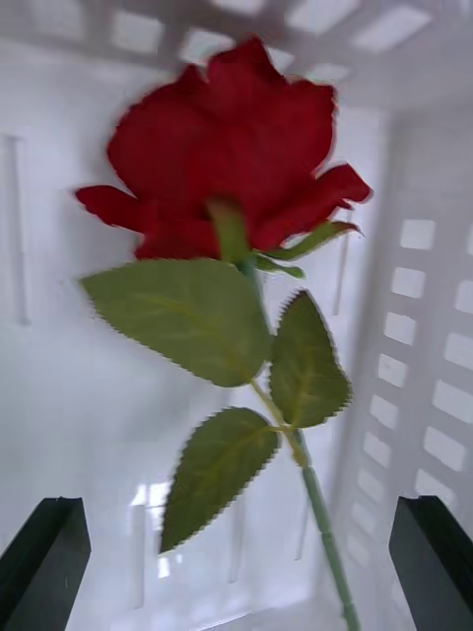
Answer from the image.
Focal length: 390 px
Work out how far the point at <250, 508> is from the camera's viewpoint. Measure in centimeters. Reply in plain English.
23.7 centimeters.
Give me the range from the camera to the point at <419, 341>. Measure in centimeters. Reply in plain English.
20.8 centimeters.
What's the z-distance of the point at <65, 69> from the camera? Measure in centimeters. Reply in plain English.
The depth is 14.6 centimeters.
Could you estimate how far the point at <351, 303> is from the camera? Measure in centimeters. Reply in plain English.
Depth: 22.3 centimeters.
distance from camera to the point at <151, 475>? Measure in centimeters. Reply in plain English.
The point at <151, 475> sits about 20.8 centimeters away.
